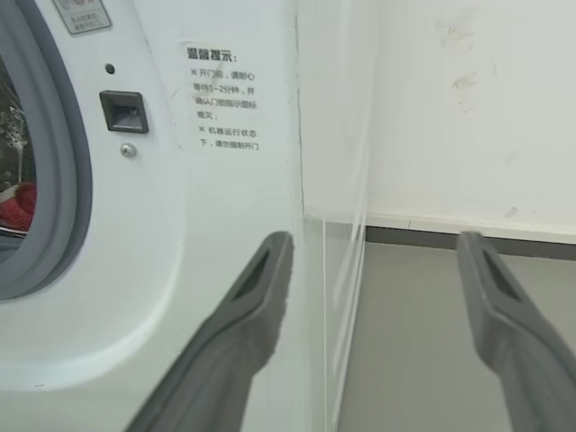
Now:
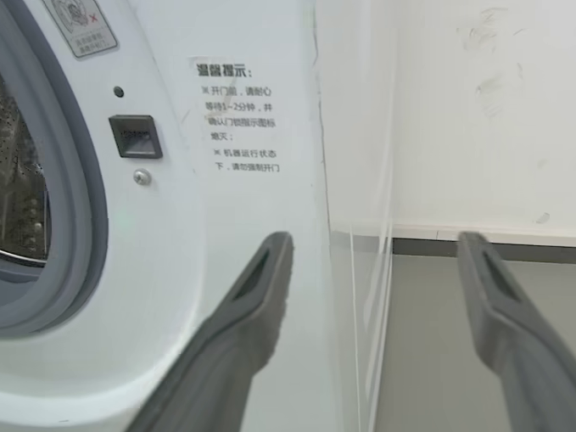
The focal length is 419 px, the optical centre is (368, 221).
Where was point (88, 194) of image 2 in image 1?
[75, 165]
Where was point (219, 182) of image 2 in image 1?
[201, 157]
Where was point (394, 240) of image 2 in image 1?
[368, 228]
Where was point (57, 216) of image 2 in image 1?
[43, 184]
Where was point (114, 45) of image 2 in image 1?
[108, 25]
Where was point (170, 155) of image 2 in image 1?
[156, 131]
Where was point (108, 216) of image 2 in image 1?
[93, 187]
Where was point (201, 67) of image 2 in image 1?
[191, 51]
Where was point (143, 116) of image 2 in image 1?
[132, 93]
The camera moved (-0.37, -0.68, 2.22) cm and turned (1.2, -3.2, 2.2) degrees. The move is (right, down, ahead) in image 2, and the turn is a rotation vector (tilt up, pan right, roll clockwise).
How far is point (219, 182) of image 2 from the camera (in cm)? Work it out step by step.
Same point in image 1: (201, 157)
Lens distortion: small
With the camera's turn undone = (201, 157) rotated by (-1.2, 3.2, -2.2) degrees = (226, 173)
Parallax in y = 173 - 182 = -9 px, too small to triangulate
Estimated depth ≈ 19.4 cm
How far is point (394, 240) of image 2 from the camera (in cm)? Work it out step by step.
Same point in image 1: (368, 228)
Lens distortion: small
With the camera's turn undone = (368, 228) rotated by (-1.2, 3.2, -2.2) degrees = (392, 236)
Parallax in y = 236 - 240 = -4 px, too small to triangulate
Estimated depth ≈ 90.8 cm
